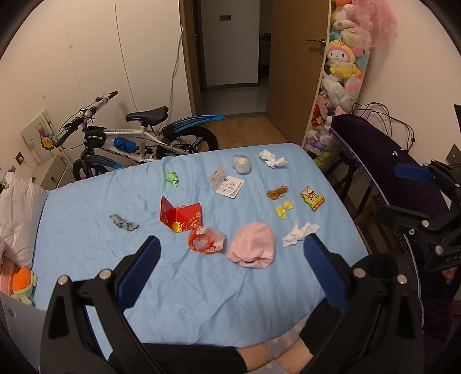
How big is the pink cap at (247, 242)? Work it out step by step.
True size ≈ 11.5 cm
Opposite edges: (233, 237), (275, 253)
Apparent size = √((275 − 233)² + (253 − 237)²) = 45 px
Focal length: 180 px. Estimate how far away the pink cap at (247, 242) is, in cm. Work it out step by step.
Distance = focal length × true size ÷ apparent size = 180 × 11.5 ÷ 45 = 46.0 cm
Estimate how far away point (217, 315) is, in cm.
35.0
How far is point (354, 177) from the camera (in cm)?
99.6
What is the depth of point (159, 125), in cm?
114.9
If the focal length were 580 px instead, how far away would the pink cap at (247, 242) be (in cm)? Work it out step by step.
Distance = focal length × true size ÷ apparent size = 580 × 11.5 ÷ 45 = 148.2 cm
